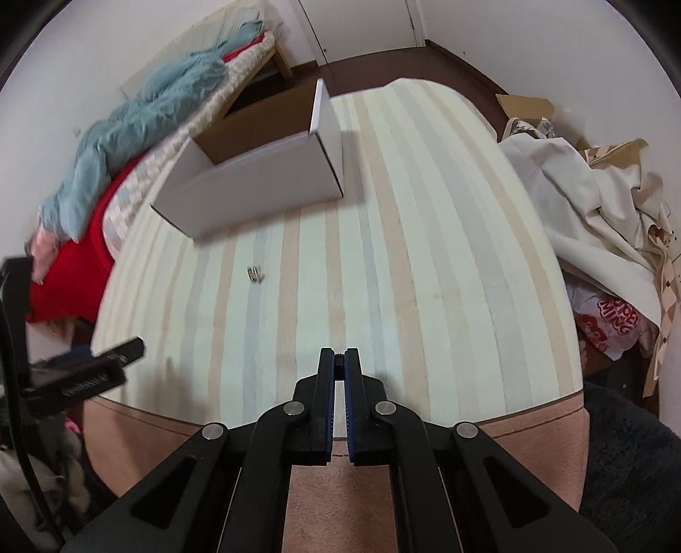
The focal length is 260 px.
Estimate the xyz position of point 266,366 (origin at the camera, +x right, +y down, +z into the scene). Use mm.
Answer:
(-51, 54, 173)

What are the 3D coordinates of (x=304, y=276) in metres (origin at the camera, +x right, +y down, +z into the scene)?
(-0.025, -0.009, 0.195)

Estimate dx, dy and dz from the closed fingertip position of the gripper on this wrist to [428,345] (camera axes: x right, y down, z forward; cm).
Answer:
(5.3, -0.3, 1.9)

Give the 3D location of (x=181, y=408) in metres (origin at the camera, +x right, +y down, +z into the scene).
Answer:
(-0.135, 0.103, 0.178)

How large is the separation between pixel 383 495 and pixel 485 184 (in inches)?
9.38

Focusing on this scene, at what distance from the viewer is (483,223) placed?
0.17m

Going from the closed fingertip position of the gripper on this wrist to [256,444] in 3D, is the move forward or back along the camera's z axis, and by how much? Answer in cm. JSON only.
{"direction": "back", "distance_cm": 7.4}

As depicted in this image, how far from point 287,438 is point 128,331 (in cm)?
30.4

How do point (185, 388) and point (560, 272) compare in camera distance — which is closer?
point (560, 272)

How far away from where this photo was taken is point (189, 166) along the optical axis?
249mm

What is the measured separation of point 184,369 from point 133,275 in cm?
20.0

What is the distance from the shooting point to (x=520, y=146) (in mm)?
461

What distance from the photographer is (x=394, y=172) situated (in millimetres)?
214

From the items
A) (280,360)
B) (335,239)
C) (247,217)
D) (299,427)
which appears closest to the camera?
(299,427)

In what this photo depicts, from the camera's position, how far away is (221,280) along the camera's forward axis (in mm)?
220

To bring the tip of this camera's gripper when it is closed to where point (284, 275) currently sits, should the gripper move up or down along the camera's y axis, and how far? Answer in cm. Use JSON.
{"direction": "up", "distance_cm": 4.7}

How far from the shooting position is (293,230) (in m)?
0.22

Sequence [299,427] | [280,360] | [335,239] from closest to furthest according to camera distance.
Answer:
[299,427]
[280,360]
[335,239]

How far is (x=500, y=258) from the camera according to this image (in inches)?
6.10

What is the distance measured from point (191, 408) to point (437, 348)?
0.636 ft

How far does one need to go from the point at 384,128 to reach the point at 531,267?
0.690ft

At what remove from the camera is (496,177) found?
0.596ft

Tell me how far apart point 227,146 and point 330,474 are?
350 millimetres

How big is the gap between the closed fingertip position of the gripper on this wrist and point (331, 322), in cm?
4.7

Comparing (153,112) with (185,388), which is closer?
(185,388)

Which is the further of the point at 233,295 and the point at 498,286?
the point at 233,295

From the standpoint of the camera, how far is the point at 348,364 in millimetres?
98
